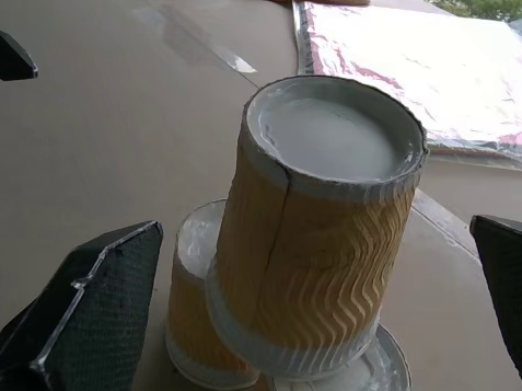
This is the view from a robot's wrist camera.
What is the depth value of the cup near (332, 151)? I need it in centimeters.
11.4 cm.
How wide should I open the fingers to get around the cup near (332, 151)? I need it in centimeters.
5.0 cm.
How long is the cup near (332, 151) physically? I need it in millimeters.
96 mm.
